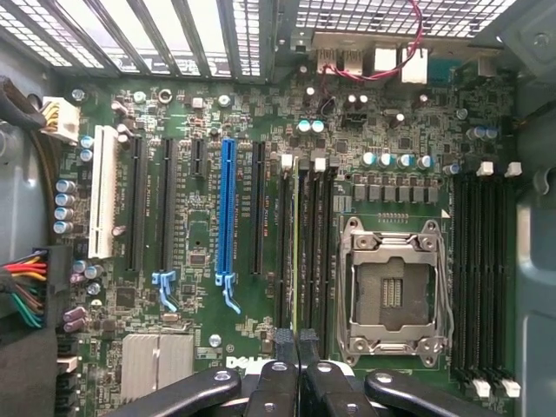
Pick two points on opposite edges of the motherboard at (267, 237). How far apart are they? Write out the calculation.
Actual size ≈ 30.2 cm
Endpoints: (73, 248), (508, 224)
Apparent size = √((508 − 73)² + (248 − 224)²) = 436 px
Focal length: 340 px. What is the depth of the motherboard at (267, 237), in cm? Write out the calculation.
Distance from the camera = focal length × actual size ÷ apparent size = 340 × 30.2 ÷ 436 = 23.6 cm
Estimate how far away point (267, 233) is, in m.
0.238
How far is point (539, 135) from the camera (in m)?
0.229
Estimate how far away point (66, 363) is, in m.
0.220
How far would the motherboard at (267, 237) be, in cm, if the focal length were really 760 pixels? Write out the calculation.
Distance from the camera = focal length × actual size ÷ apparent size = 760 × 30.2 ÷ 436 = 52.6 cm
